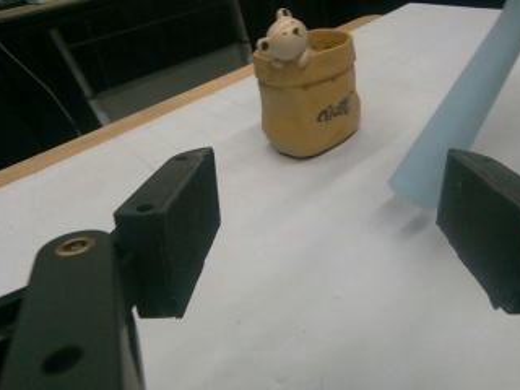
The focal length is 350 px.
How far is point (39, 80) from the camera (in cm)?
129.9
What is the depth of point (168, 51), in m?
1.597
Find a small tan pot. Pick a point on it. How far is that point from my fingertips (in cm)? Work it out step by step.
Where the fingertips would meet: pixel (328, 180), depth ~ 10.8 cm
Small tan pot: pixel (311, 99), depth ~ 25.4 cm
Ahead = object depth - fingertip depth = 25.4 - 10.8 = 14.6 cm
Right of the fingertips ~ -0.6 cm
Down from the fingertips ~ -6.4 cm
Distance = sqrt(ahead**2 + right**2 + down**2) = sqrt(14.6**2 + (-0.6)**2 + (-6.4)**2) = 16.0 cm
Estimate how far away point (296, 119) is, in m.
0.262
